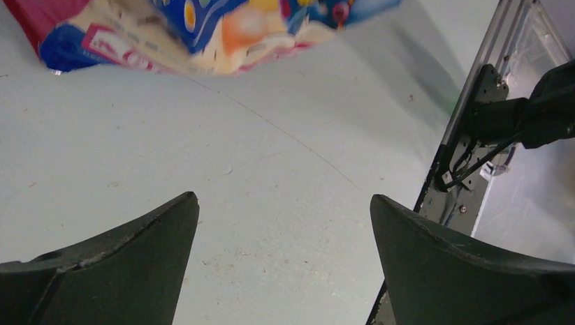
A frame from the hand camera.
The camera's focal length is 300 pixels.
How far does point (493,35) lie from the point of view of this shot? Tell me briefly. Estimated at 495 millimetres.
How far does point (367,160) lie from the point of view of this shot? Tell me briefly. Estimated at 368 millimetres.
How far does point (502,199) lie from the point of view of this shot? Tell me briefly. Estimated at 500 millimetres.
How far does point (228,302) lie from the point of view of this shot? Tell me briefly. Estimated at 286 millimetres.
How far does point (494,243) lie from the point of view of this shot? Tell me briefly. Estimated at 487 millimetres.
How far does point (341,252) lie from the point of view of this shot? Tell me briefly. Estimated at 348 millimetres.
Estimate the camera's range to point (93,88). Tell me briefly. Point (93,88) sits about 239 millimetres away.
Checking: how far is point (493,35) from point (494,243)? Tell me briefly. Roughly 342 millimetres in a straight line.
